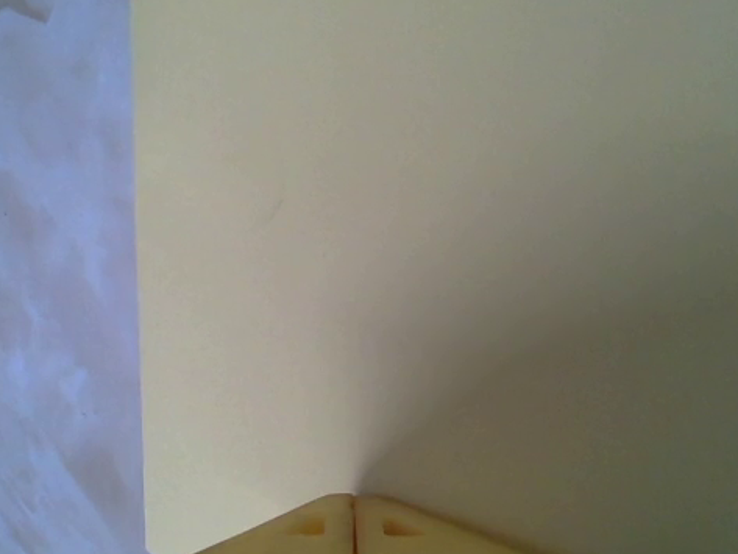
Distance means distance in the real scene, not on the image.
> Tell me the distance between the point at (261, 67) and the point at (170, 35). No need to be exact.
About 21 millimetres
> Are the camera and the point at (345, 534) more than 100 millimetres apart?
No
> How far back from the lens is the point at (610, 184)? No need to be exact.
About 63 millimetres
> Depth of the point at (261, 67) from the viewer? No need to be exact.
About 87 millimetres
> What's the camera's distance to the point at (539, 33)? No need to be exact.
About 64 millimetres
